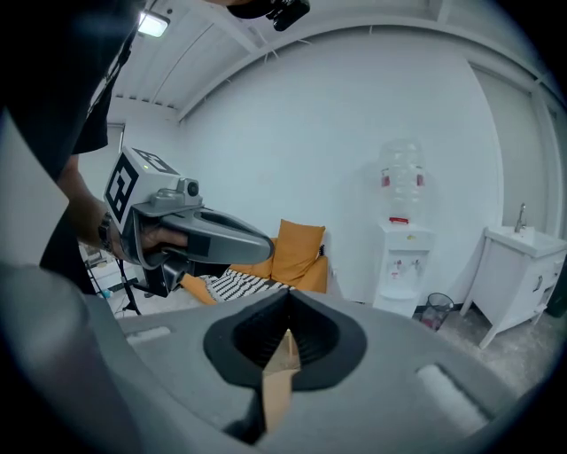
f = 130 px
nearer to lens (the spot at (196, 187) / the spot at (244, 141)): spot at (196, 187)
